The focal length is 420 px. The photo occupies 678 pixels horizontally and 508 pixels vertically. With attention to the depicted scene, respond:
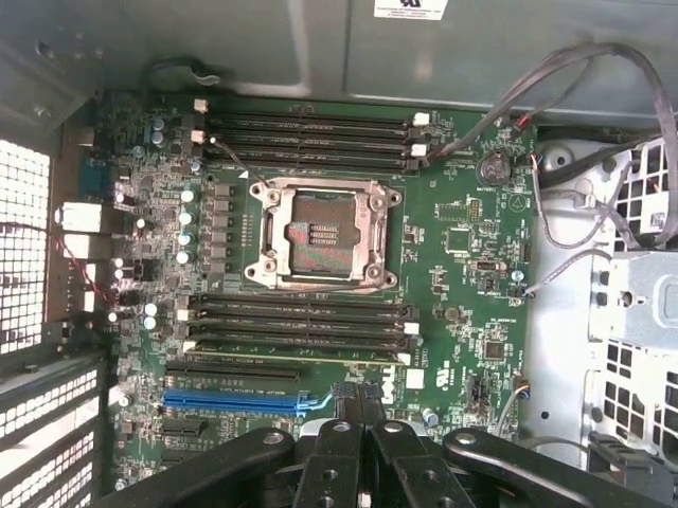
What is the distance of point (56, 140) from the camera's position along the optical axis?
0.25 meters

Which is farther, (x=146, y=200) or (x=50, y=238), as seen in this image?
(x=146, y=200)

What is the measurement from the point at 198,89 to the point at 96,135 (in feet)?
0.23

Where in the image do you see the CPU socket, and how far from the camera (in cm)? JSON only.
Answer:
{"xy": [323, 233], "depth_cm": 28.2}

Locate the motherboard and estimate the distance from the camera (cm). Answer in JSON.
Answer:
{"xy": [455, 276], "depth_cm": 28.5}

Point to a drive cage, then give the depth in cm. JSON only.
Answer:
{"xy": [636, 318], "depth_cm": 20.8}

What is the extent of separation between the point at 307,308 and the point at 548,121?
21.5cm

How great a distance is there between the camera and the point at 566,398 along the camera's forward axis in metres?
0.30

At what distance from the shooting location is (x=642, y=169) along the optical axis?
0.28m

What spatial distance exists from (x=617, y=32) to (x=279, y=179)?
19.7 centimetres

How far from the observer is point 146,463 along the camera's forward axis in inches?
11.18

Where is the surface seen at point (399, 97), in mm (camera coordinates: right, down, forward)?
(41, -107, 276)

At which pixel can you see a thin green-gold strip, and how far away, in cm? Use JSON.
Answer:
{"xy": [298, 356], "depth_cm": 28.3}

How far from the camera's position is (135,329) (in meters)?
0.28

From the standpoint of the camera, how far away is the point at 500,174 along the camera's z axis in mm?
279

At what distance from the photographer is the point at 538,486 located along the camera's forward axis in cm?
8.1

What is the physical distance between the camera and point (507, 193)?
28.5 centimetres

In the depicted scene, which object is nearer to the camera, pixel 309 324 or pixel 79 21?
pixel 79 21

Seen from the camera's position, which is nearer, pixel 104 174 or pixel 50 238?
pixel 50 238

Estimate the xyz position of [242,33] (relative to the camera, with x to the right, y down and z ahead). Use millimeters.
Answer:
(-49, -117, 214)

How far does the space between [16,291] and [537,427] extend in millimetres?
343
